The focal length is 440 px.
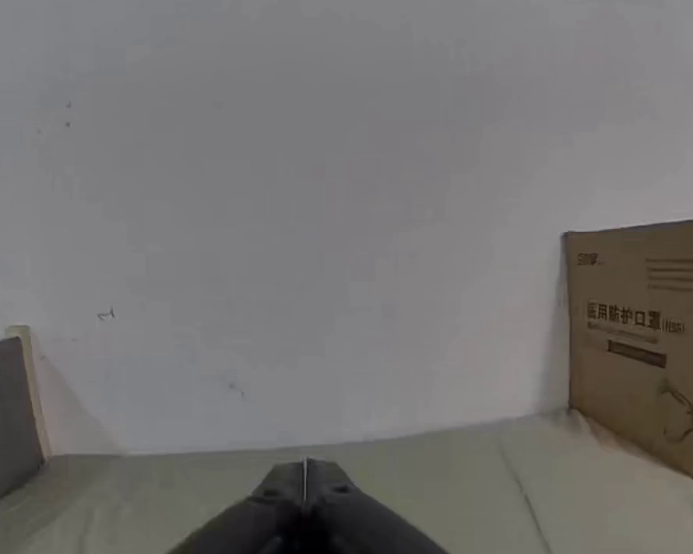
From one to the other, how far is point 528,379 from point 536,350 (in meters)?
0.082

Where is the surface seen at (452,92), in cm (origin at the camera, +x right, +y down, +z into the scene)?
(29.5, -49.6, 111.8)

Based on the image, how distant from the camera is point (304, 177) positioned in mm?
1079

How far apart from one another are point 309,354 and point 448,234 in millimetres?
466

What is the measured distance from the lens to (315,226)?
42.67 inches

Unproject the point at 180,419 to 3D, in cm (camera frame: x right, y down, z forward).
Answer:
(-42.5, 37.0, 105.1)

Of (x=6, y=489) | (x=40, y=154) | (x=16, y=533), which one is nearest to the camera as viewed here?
(x=16, y=533)

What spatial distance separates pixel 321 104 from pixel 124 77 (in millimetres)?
544

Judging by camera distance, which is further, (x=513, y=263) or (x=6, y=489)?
(x=513, y=263)

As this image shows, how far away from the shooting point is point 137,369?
3.402 feet

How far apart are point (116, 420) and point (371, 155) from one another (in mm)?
969

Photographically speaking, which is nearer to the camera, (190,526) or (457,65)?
(190,526)

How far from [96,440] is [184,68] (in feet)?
3.424

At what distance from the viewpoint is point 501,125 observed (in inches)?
44.66

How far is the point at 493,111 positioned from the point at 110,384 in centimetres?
126.9

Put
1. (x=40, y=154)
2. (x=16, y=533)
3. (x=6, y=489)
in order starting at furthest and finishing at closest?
(x=40, y=154), (x=6, y=489), (x=16, y=533)

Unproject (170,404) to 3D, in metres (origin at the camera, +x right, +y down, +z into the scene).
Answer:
(-0.450, 0.330, 1.047)

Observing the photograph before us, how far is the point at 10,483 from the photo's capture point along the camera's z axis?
76.7 centimetres

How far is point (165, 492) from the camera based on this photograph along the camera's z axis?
81.7 cm

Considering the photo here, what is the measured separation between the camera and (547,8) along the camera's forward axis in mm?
1142

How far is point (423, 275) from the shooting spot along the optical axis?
1117 millimetres

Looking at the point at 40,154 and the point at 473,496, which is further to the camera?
the point at 40,154

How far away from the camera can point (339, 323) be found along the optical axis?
3.589 ft
